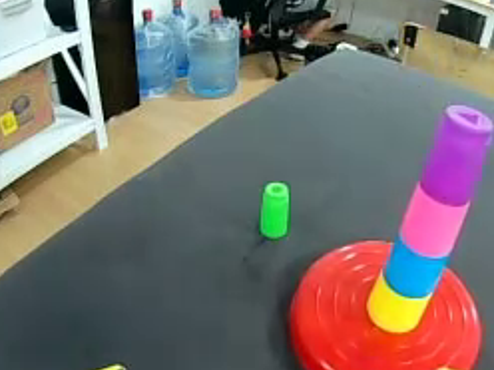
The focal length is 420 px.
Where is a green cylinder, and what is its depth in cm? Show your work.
Location: (273, 213)
Endpoints: (274, 184), (274, 237)
Apparent size = 237 - 184 = 53 px
Real size: about 5.5 cm
Distance from the camera = focal length * real size / apparent size = 420 * 5.5 / 53 = 43.6 cm
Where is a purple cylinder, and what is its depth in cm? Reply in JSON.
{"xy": [465, 132], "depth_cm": 21.6}
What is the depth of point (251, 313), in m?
0.36
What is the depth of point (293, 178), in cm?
50.8
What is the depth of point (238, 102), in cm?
202.0
